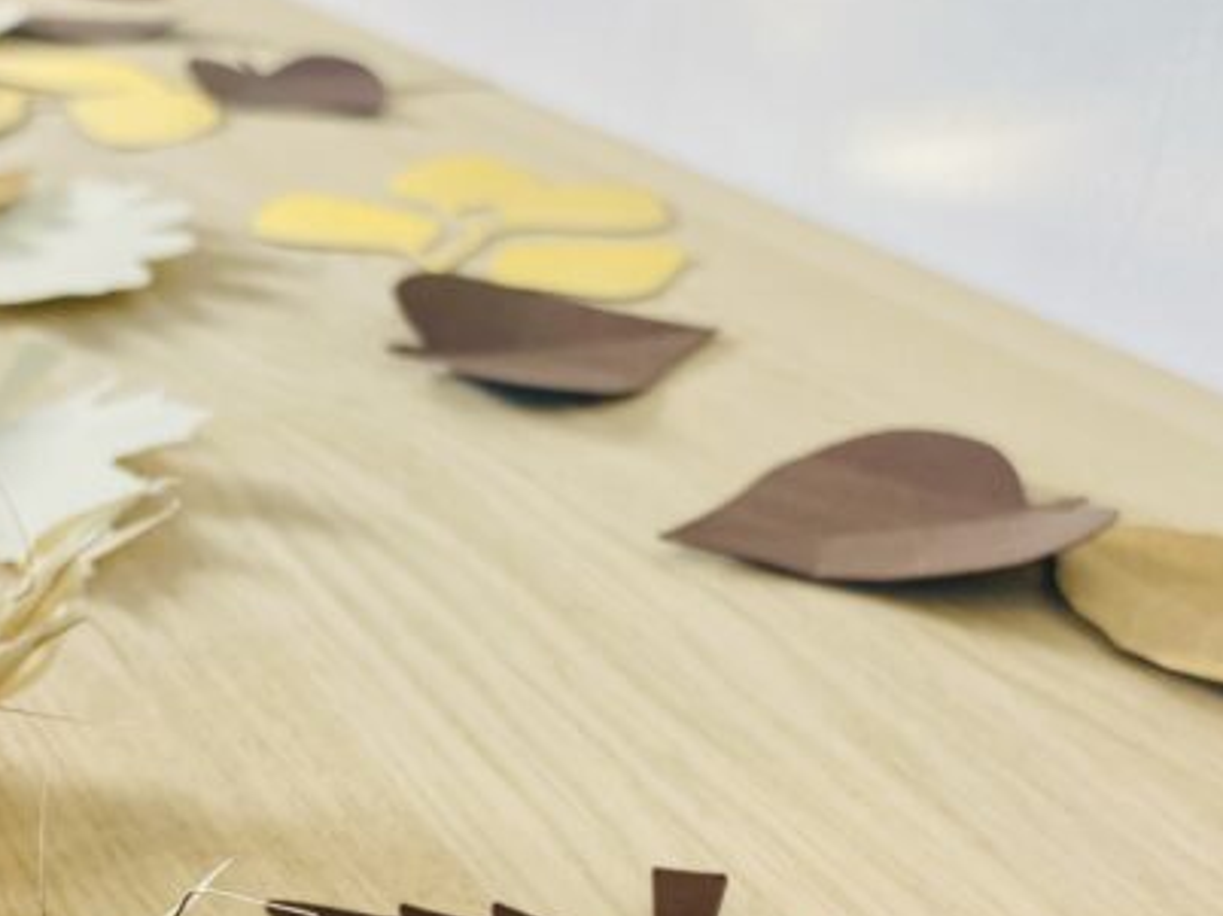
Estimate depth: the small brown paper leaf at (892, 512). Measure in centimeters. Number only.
44.4
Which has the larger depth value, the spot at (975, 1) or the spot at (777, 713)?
spot at (975, 1)
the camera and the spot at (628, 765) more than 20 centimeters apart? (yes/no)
yes
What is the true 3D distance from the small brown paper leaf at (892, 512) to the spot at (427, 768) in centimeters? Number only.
11.2
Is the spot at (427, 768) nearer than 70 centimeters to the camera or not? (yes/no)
yes
